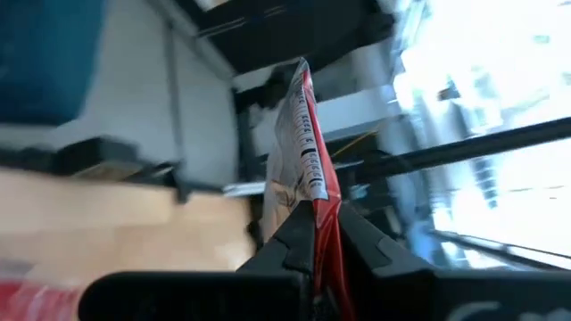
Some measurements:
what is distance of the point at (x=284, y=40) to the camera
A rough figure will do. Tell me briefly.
Approximately 2.9m.
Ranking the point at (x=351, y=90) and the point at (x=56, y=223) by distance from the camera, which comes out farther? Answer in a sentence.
I'd go with the point at (x=351, y=90).
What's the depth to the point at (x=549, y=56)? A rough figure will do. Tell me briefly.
Around 2.5m.
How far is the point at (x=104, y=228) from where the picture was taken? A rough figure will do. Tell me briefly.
Close to 0.3m.
